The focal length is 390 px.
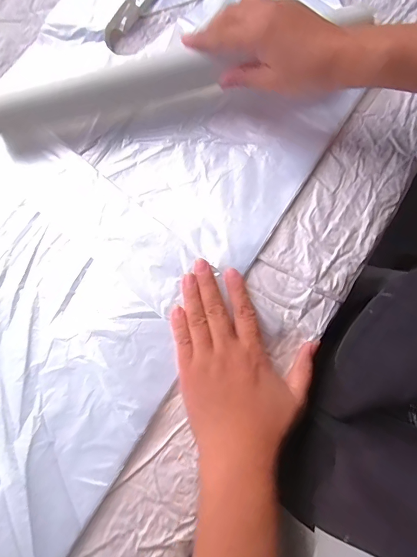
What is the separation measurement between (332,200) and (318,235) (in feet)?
0.12

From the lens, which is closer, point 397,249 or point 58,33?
point 58,33

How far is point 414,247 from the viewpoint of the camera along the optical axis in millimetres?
516

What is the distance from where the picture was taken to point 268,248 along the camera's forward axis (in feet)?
1.13

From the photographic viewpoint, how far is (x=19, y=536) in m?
0.29

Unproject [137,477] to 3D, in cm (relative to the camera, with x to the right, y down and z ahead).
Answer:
(-5.3, 14.8, 30.3)

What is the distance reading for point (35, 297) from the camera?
0.33 metres

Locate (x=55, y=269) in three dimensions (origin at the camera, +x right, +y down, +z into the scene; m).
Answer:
(-0.132, -0.008, 0.331)

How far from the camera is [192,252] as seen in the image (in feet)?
1.11

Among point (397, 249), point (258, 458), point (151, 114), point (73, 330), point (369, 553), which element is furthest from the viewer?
point (397, 249)

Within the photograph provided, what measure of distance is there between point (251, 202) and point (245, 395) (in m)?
0.17

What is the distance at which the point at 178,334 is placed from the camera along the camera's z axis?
0.32 m

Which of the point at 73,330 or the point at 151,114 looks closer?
the point at 73,330

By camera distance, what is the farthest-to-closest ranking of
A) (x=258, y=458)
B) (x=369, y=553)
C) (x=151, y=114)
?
(x=151, y=114)
(x=258, y=458)
(x=369, y=553)

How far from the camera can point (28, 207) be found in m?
0.34

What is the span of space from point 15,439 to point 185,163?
26.7cm

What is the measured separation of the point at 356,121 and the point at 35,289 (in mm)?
337

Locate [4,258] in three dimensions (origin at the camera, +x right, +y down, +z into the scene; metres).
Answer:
(-0.176, -0.017, 0.331)

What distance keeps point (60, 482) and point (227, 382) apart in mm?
142

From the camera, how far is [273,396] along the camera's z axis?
29.5cm

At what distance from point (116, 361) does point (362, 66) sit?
0.30 m

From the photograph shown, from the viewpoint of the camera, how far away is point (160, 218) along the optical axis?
1.133 ft

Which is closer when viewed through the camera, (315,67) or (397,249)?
(315,67)
